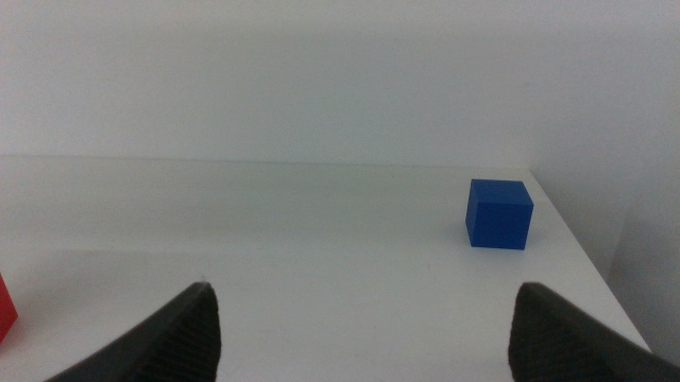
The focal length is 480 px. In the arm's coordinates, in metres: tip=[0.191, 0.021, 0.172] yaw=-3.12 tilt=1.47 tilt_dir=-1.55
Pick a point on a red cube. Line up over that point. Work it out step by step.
Red cube: pixel (5, 308)
Spot straight below the gripper: below the picture
Gap right in the picture ≈ -0.248 m
Gap up in the picture ≈ 0.186 m
Picture right, in the arm's axes = (cos(yaw), sin(yaw)) = (cos(-3.12), sin(-3.12)) = (-1.000, -0.022)
Picture up, in the arm's axes = (-sin(yaw), cos(yaw)) = (0.022, -1.000)
Move = gap right × picture right + gap up × picture up = -0.248 × (-1.000, -0.022) + 0.186 × (0.022, -1.000) = (0.252, -0.181) m
New position = tip + move = (0.191, 0.021) + (0.252, -0.181) = (0.443, -0.160) m
Distance to move = √(0.252² + (-0.181)²) = 0.310 m
Already lined up (within 0.02 m)? 0.310 ≥ 0.02, so no
